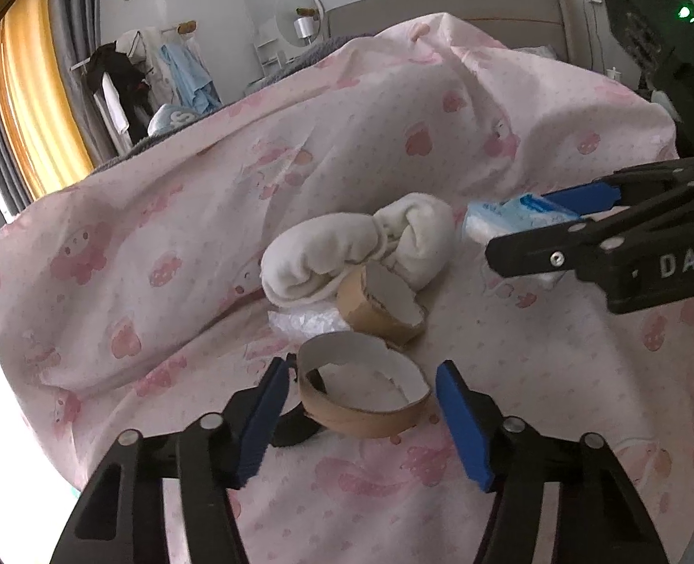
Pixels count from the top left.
Prompt: Which one is more in the foreground, the point at (512, 182) or the point at (444, 306)?
A: the point at (512, 182)
B: the point at (444, 306)
Response: B

Prompt: How much is the distance from the point at (512, 182) to the point at (585, 290)?
A: 627mm
B: 149mm
C: 305mm
Response: B

Prompt: Please estimate how far the point at (166, 386) lies from the point at (302, 103).
A: 170mm
B: 242mm
C: 120mm
Response: B

Prompt: Measure the straight-line distance from the point at (355, 385) to the point at (482, 291).
A: 95mm
B: 11mm
C: 23mm
D: 47mm
Response: A

Prompt: Out of the point at (302, 103) and the point at (166, 386), which one is the farther away?
A: the point at (302, 103)
B: the point at (166, 386)
Response: A

Prompt: How far off is the point at (482, 291) from whoever took this picture?
A: 105mm
B: 171mm
C: 279mm
D: 455mm
Response: B

Prompt: Would you say the point at (585, 290) lies more than 55mm from where the camera is?
A: Yes
B: No
Response: A

Prompt: From where this photo was taken, how far away is the point at (355, 385)?
A: 271mm
B: 927mm
C: 147mm
D: 501mm
Response: C

